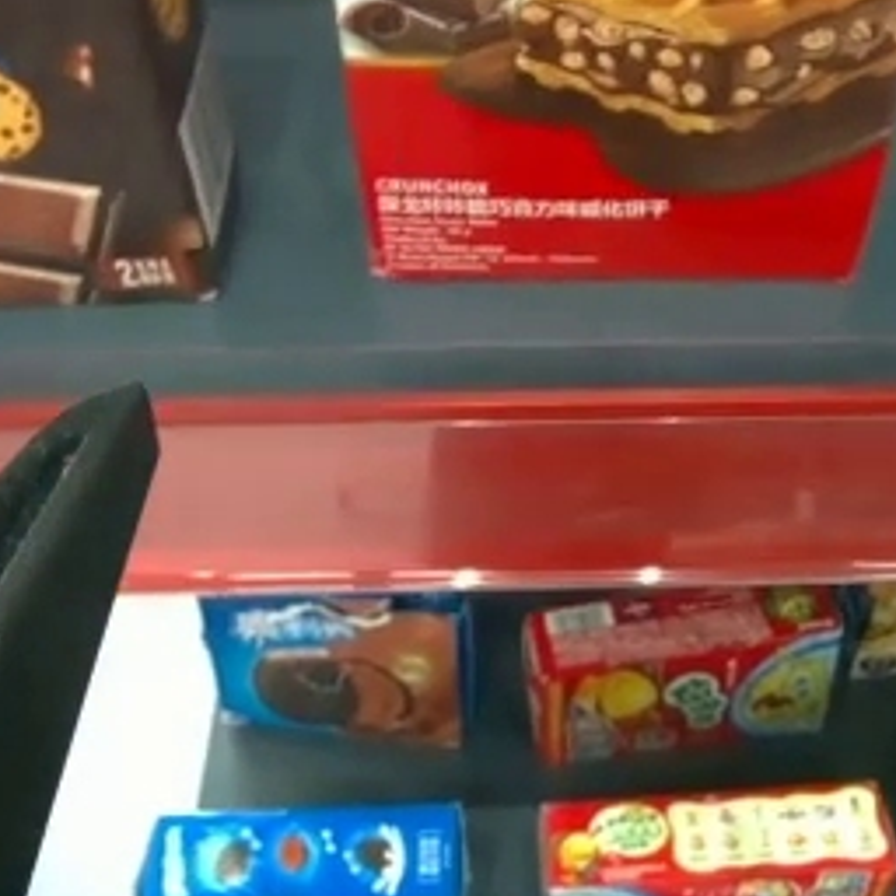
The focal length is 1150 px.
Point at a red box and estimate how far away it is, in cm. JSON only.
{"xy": [666, 673], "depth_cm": 52.3}
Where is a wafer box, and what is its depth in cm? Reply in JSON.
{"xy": [635, 19], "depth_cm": 17.5}
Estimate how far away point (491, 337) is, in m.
0.206
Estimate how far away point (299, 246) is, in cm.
22.3
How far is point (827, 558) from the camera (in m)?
0.214
